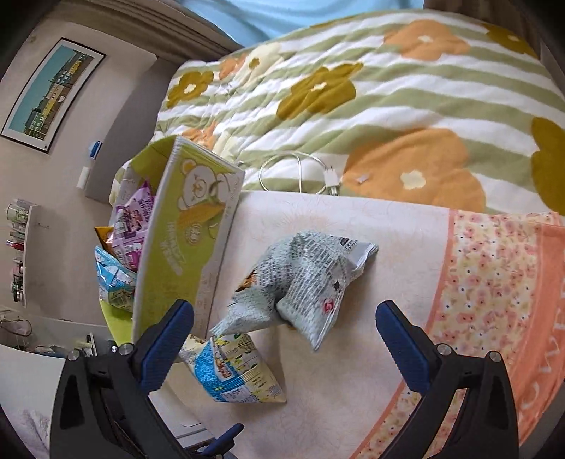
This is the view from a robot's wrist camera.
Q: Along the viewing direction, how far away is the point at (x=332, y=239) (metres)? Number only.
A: 0.149
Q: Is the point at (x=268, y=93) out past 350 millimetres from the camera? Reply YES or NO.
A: YES.
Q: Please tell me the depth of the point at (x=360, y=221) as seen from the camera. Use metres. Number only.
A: 0.199
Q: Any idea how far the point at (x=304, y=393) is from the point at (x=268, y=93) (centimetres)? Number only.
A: 80.9
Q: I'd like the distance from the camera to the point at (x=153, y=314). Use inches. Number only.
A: 8.3
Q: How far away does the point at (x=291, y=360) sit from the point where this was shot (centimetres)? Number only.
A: 20.2
